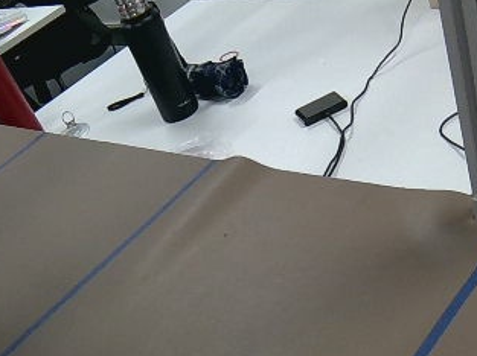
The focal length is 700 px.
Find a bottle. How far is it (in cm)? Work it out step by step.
Location: (159, 61)
Edges: (136, 60), (172, 44)
Apparent size = √((172 - 136)² + (60 - 44)²) = 39 px
Real size ≈ 6.7 cm
Distance = focal length · real size / apparent size = 700 · 6.7 / 39 = 120.3 cm
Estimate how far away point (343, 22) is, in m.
1.332
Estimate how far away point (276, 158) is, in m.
1.038
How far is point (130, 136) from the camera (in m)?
1.269
